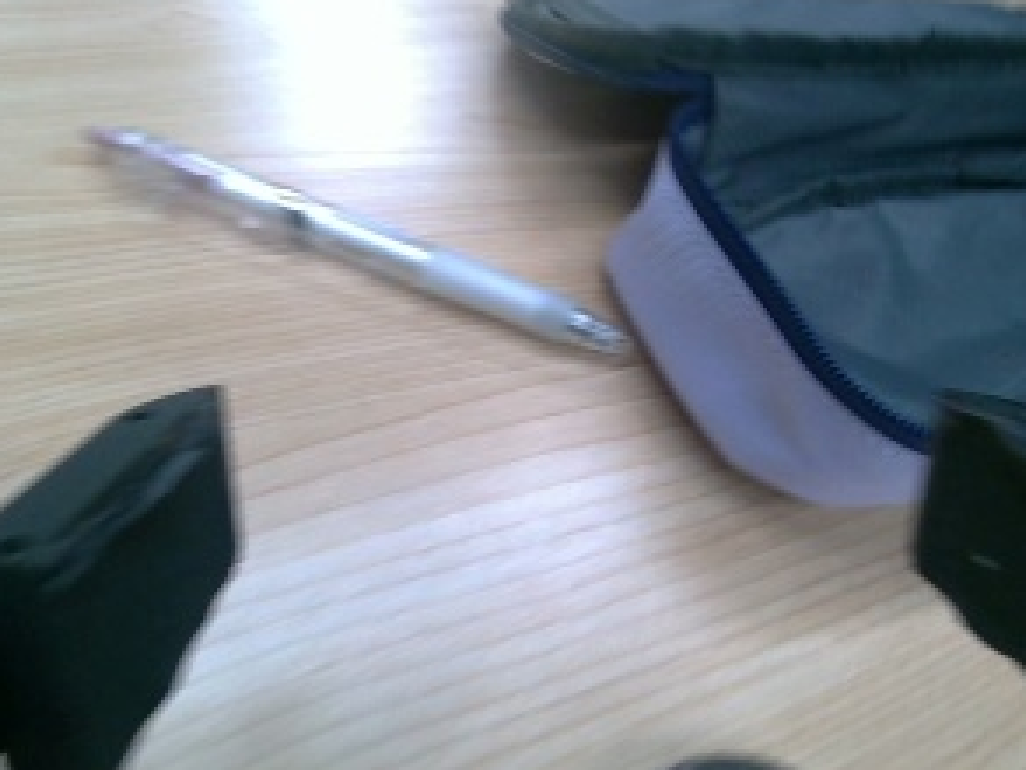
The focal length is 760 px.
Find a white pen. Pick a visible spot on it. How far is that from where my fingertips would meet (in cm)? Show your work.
Where the fingertips would meet: pixel (565, 423), depth ≈ 11.2 cm
White pen: pixel (439, 271), depth ≈ 18.7 cm
Forward = object depth - fingertip depth = 18.7 - 11.2 = 7.5 cm
Right of the fingertips ≈ -2.4 cm
Down from the fingertips ≈ -3.6 cm
Total distance = sqrt(forward^2 + right^2 + down^2) = sqrt(7.5^2 + (-2.4)^2 + (-3.6)^2) = 8.7 cm
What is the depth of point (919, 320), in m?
0.206
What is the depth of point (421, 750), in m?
0.137
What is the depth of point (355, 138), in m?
0.220
